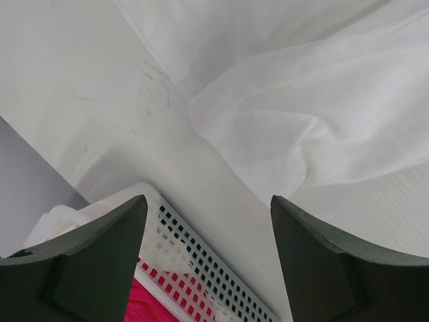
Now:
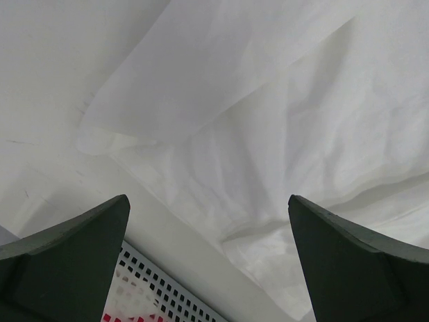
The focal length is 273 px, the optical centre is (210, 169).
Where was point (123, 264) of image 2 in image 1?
[164, 223]
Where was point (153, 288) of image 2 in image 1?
[189, 251]
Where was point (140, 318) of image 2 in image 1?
[175, 274]
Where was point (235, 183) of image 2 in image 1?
[283, 154]
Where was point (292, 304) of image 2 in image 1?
hidden
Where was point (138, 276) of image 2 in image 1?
[177, 236]
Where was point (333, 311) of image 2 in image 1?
on the gripper
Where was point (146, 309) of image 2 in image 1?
[181, 268]
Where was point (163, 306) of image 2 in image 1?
[197, 268]
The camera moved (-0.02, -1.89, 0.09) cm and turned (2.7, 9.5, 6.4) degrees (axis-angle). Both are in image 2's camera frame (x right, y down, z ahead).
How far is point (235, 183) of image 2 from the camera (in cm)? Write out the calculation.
In image 1: (283, 154)
Lens distortion: small
Without the rotation = (283, 154) rotated by (-2.7, -9.5, -6.4) degrees = (235, 162)
Disparity in y = 162 - 183 = -21 px
Pixels from centre = 162 - 169 = -7 px
Depth = (focal length * move down - pixels from centre * move ahead) / disparity = (273 * (-1.89) - (-7) * 0.09) / (-21) = (-515.97 - (-0.63)) / (-21) = -515.34 / (-21) = 24.5 cm
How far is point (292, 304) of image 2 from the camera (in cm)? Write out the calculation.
In image 1: hidden, so can't triangulate
Estimated depth ~ 27.1 cm
